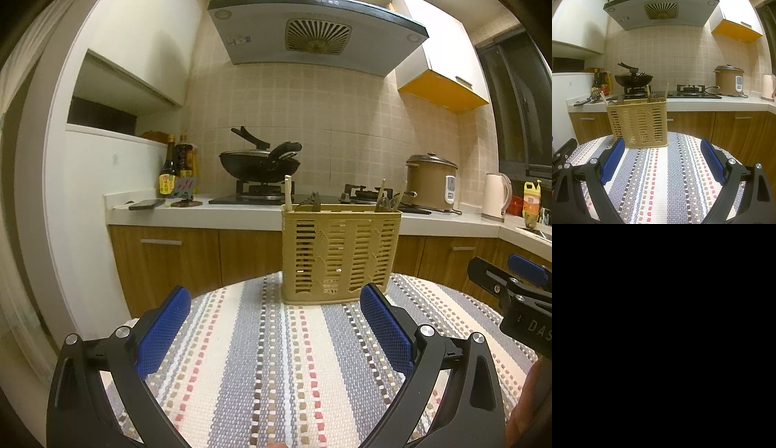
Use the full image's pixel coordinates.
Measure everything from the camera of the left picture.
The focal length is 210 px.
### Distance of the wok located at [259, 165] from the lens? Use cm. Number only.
68.0

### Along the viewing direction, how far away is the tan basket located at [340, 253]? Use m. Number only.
0.295

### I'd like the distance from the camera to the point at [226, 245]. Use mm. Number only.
547

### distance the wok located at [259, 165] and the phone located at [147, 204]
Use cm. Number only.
37.4

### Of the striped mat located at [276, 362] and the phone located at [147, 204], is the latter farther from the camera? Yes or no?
yes

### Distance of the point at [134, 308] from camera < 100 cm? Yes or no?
yes

